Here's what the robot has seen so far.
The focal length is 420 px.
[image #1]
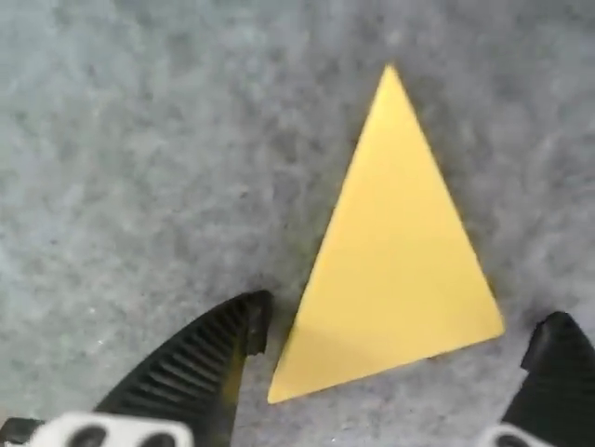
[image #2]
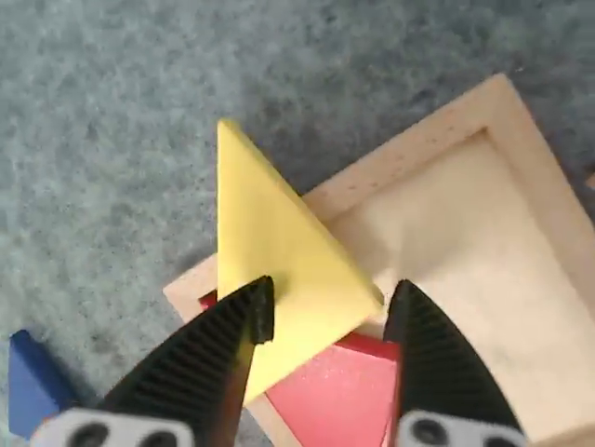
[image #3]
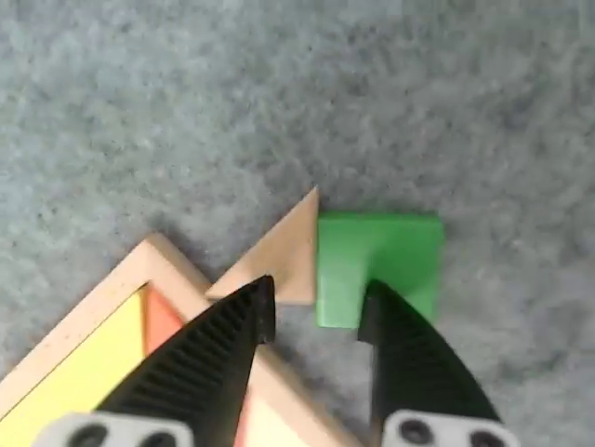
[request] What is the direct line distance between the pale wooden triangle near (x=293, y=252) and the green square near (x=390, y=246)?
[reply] 2.9 centimeters.
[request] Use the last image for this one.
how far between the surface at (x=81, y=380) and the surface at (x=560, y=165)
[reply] 16.1 centimeters.
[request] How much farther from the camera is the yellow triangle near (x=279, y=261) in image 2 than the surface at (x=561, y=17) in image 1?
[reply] 2.7 centimeters.
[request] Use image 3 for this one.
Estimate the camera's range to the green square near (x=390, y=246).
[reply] 12.1 centimeters.
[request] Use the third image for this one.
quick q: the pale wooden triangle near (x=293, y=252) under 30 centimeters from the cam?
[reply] Yes.
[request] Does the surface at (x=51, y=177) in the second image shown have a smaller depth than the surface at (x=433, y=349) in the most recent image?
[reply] No.
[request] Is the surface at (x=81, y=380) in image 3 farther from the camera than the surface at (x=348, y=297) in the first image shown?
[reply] Yes.
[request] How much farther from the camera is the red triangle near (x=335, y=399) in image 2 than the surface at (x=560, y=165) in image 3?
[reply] 2.8 centimeters.
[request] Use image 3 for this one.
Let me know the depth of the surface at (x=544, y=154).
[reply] 11.1 centimeters.
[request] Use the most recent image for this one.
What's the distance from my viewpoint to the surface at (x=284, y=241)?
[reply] 12.7 centimeters.
